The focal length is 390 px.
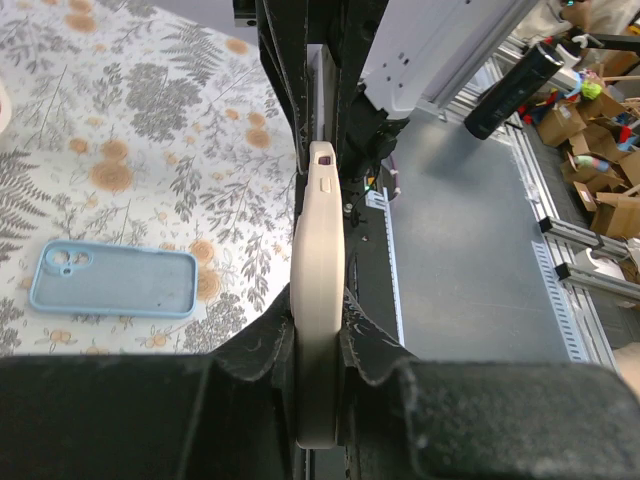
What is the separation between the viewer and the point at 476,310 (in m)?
0.61

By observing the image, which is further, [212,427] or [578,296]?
[578,296]

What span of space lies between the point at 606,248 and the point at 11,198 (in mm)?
1048

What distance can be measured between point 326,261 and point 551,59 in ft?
2.74

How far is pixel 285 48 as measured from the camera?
178mm

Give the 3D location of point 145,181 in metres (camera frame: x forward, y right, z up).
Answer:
(0.481, -0.218, 0.077)

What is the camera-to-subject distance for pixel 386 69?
48.1 centimetres

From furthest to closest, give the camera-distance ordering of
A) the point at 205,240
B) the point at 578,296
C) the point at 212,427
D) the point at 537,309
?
1. the point at 578,296
2. the point at 537,309
3. the point at 205,240
4. the point at 212,427

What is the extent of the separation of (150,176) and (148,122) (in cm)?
9.3

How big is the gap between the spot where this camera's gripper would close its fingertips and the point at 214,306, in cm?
31.7

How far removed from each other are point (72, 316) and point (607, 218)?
3.04m

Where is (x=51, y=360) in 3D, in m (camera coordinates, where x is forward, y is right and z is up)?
(0.034, -0.024, -0.010)

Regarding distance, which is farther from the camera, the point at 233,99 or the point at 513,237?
the point at 513,237

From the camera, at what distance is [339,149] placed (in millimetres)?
215

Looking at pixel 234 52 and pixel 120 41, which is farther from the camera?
pixel 234 52

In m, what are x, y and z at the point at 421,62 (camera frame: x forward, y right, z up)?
(0.454, 0.117, 0.212)

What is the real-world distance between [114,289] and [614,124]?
363.1cm

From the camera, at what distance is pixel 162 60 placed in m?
0.60

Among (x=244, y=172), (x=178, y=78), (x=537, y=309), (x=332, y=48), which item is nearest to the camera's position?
(x=332, y=48)

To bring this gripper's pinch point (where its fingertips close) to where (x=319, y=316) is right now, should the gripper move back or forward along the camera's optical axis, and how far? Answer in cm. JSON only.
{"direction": "back", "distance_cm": 5.2}

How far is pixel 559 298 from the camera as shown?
2.338 ft

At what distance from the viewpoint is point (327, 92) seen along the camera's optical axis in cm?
20.9

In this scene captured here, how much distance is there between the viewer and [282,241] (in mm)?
521

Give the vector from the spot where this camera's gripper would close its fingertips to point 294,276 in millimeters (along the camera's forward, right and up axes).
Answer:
(-50, -5, 11)

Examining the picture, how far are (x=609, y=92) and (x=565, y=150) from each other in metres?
0.78

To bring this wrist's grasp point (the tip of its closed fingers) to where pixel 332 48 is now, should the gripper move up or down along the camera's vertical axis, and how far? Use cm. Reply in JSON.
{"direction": "up", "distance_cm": 11.6}

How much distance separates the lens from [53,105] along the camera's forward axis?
0.48 meters
